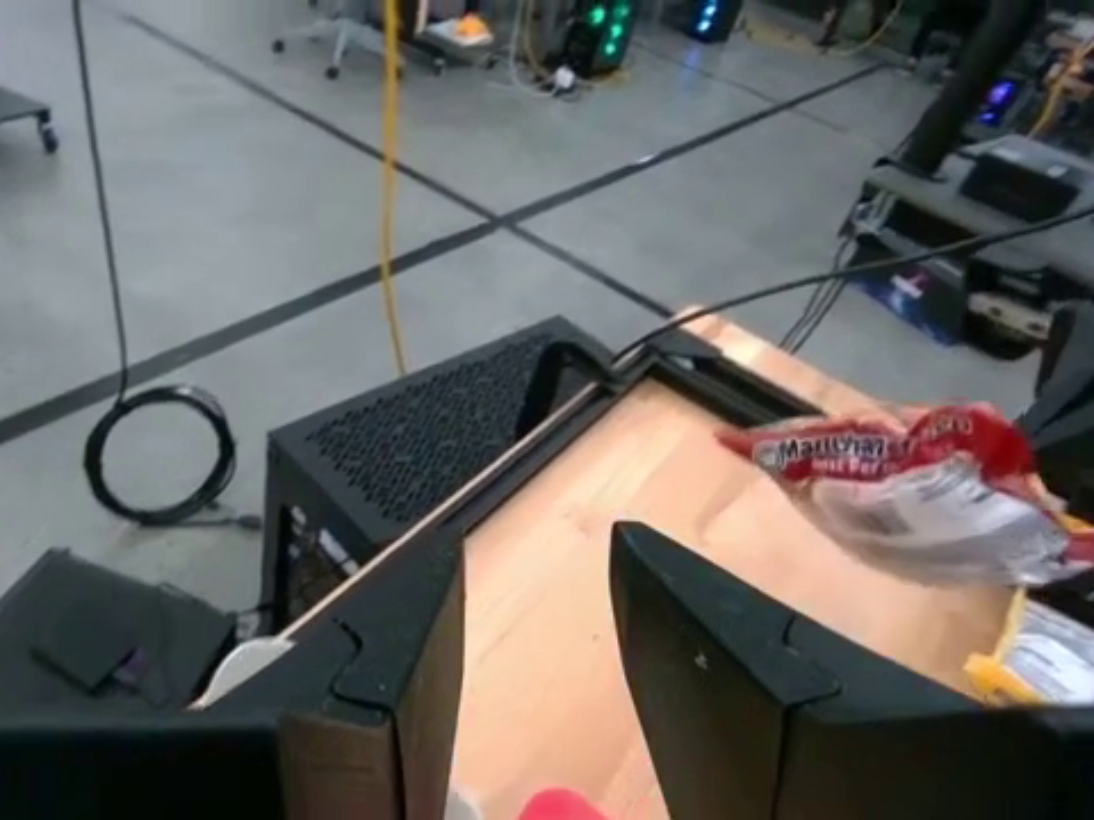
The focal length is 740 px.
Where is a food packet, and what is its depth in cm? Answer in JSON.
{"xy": [910, 481], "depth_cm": 29.2}
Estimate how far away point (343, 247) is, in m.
2.488
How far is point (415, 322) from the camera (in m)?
2.243
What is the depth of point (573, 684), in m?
0.441
